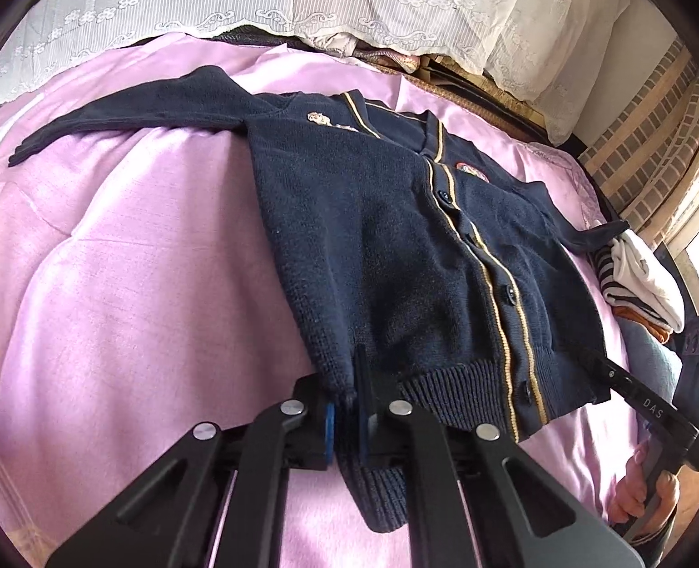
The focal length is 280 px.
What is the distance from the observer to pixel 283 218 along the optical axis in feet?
0.444

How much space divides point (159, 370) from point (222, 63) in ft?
1.478

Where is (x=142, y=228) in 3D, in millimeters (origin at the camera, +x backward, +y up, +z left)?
(-132, 34, 124)

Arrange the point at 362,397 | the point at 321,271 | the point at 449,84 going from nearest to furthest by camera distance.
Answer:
1. the point at 362,397
2. the point at 321,271
3. the point at 449,84

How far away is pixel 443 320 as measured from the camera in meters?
0.138

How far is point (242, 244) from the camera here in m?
0.149

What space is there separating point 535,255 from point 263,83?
1.270 feet

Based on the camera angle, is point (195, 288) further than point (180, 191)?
No

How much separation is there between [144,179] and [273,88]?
24.1cm

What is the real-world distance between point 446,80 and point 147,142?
660 millimetres

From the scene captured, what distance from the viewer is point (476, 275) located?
0.156m

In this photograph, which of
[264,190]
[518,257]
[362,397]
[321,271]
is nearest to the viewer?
[362,397]

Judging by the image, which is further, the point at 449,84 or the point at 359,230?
the point at 449,84

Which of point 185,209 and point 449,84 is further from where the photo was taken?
point 449,84

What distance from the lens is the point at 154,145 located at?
16.1 centimetres

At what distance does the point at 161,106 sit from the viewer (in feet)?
0.596

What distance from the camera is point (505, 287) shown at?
0.508 ft

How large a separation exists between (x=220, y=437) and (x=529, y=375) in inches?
6.51

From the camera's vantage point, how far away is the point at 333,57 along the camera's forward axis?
43.6 centimetres

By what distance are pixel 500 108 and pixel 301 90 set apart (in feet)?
1.902

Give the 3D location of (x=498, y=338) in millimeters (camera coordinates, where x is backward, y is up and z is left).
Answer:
(-139, -30, -84)

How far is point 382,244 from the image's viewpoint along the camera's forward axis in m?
0.160

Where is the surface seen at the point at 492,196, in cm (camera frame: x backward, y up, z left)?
(-25.6, 9.1, -15.0)
